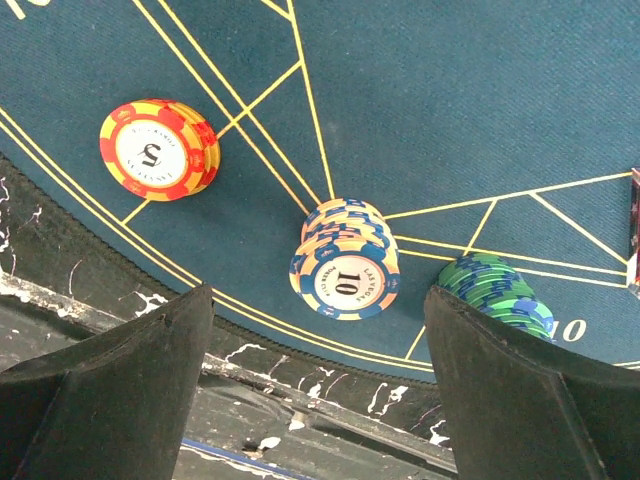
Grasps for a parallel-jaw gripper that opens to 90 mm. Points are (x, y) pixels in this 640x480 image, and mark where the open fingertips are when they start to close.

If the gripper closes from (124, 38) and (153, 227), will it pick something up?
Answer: Yes

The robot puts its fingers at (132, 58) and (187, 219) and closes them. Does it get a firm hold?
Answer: Yes

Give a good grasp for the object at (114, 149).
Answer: [[95, 83], [224, 204]]

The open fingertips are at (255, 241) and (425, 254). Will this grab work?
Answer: Yes

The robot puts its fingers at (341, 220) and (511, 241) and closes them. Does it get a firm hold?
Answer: No

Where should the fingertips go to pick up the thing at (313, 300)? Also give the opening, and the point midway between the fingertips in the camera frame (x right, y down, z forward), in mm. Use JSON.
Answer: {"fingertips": [[268, 251], [418, 241]], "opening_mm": 68, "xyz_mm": [10, 1, 177]}

